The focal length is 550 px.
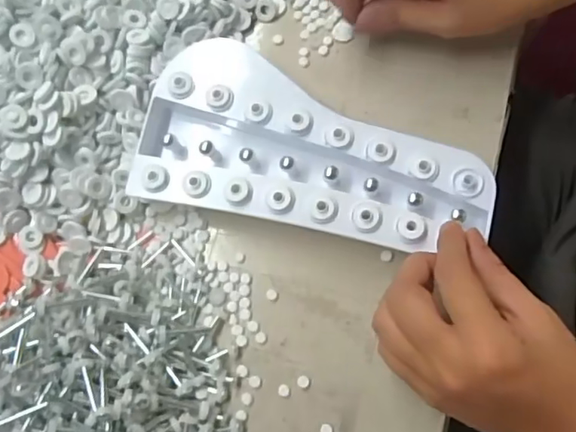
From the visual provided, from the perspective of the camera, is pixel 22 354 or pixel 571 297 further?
pixel 571 297

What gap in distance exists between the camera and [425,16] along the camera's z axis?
34.6cm

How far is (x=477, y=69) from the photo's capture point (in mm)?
387

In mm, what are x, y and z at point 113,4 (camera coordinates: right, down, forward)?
(-120, -145, 380)

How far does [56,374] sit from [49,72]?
19.0cm

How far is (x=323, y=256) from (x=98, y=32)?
21.4 cm

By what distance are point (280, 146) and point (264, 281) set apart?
0.091 metres

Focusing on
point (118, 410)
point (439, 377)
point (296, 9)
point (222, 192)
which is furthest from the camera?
point (296, 9)

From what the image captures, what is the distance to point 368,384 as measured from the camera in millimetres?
345

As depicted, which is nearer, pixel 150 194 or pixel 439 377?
pixel 439 377

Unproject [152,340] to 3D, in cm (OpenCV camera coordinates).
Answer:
(-8.5, 7.8, 34.7)

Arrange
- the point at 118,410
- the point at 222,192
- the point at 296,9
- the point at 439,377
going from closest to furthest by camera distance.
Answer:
the point at 439,377 < the point at 118,410 < the point at 222,192 < the point at 296,9

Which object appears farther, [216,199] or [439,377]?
[216,199]

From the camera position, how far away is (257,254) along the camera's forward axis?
14.68 inches

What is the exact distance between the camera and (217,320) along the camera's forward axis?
36.0cm

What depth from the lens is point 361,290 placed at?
1.179 ft

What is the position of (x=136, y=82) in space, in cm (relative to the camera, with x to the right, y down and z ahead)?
(-10.4, -9.1, 37.9)

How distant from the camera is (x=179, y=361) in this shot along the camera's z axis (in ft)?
1.155

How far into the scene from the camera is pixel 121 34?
0.377 meters

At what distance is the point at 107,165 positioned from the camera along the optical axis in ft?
1.244

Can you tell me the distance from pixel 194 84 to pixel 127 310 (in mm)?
152

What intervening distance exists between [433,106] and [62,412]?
1.014 feet

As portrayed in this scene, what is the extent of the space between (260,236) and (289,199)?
0.048m
